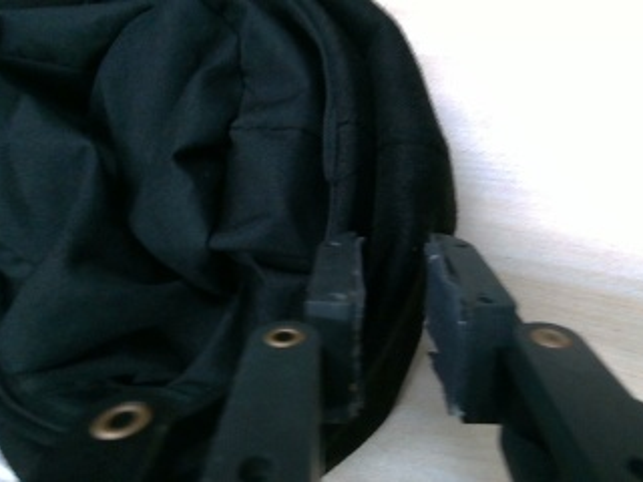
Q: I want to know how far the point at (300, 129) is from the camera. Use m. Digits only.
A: 0.143
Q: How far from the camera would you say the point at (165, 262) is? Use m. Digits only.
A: 0.153
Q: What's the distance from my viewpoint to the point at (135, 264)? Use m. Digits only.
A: 0.160
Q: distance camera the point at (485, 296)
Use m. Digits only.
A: 0.073
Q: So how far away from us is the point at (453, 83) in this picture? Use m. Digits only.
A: 0.170
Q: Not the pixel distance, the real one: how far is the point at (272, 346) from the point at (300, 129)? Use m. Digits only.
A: 0.091
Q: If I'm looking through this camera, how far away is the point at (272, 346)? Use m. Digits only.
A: 0.069
